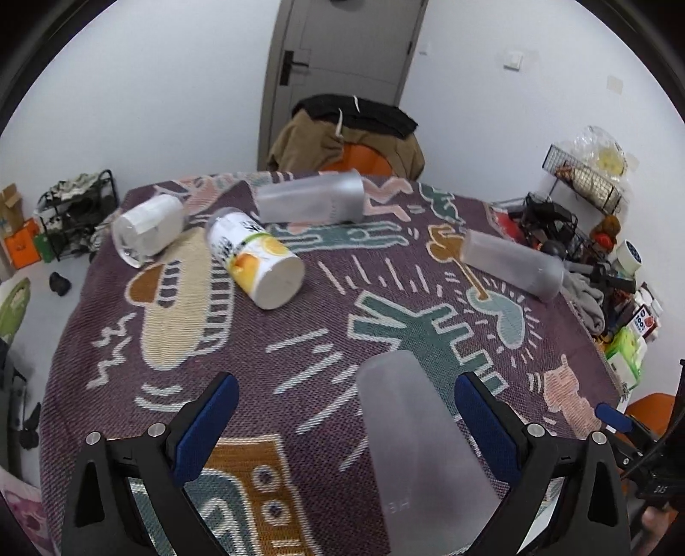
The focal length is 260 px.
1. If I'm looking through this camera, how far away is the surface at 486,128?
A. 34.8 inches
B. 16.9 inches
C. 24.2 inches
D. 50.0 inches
A. 34.8 inches
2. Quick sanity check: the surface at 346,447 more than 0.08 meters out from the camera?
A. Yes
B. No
A. Yes
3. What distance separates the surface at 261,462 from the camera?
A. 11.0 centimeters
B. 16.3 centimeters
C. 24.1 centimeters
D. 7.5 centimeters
B. 16.3 centimeters
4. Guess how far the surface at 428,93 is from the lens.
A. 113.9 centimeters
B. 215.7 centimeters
A. 113.9 centimeters
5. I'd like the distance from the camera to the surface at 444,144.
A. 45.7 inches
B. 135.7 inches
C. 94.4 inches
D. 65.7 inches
A. 45.7 inches
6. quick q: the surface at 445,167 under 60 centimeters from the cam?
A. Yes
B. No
B. No
